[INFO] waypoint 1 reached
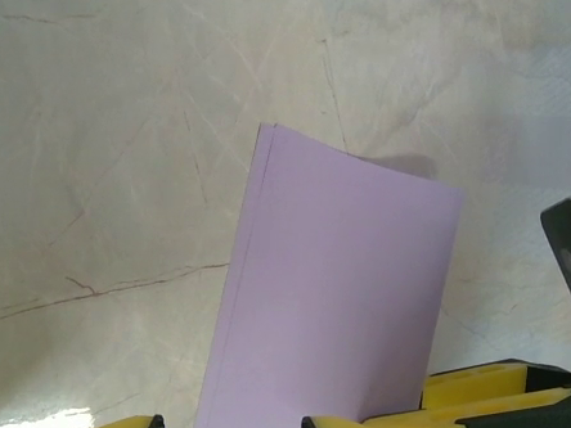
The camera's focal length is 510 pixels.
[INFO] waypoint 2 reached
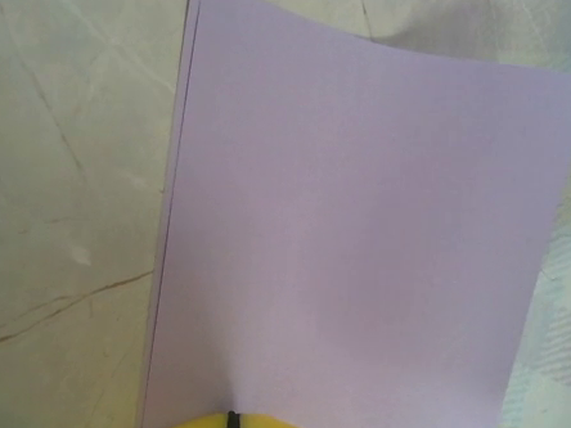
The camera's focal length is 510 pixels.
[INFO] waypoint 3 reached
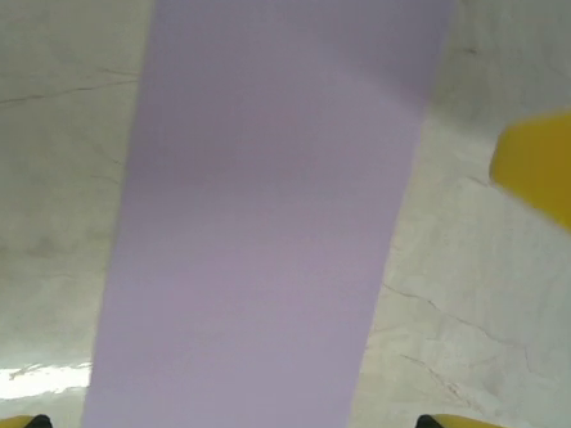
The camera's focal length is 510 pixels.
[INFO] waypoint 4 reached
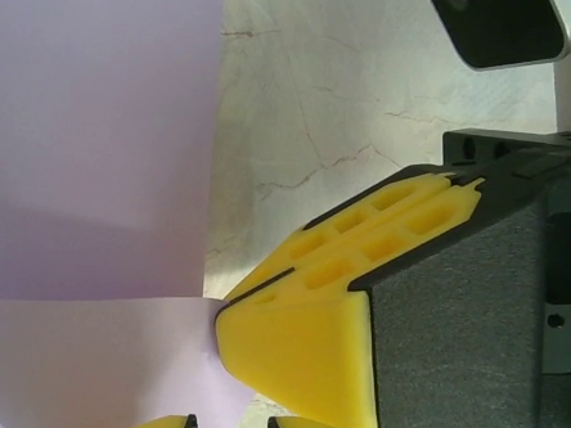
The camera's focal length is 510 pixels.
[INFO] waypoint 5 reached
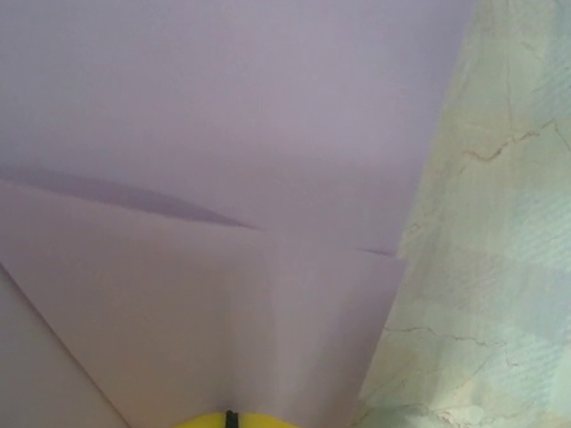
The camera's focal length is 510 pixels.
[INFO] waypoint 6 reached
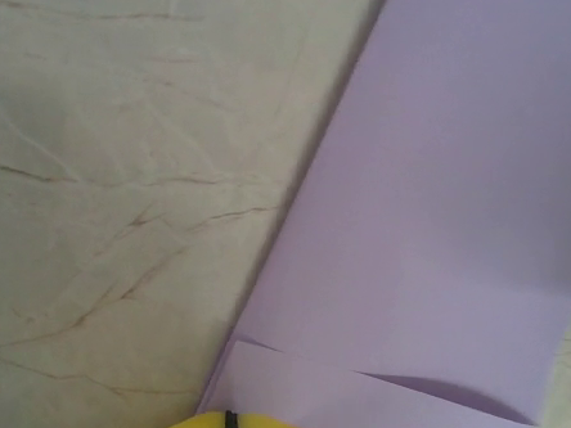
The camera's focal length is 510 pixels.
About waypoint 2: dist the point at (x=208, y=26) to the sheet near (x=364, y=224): 49 mm
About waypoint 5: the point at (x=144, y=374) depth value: 75 mm
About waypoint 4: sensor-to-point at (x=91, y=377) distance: 115 mm
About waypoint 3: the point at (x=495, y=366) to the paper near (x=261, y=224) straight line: 150 mm
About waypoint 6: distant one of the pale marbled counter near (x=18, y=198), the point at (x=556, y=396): the point at (x=556, y=396)
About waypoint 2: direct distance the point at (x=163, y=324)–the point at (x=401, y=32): 67 mm
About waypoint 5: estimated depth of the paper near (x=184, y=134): 73 mm
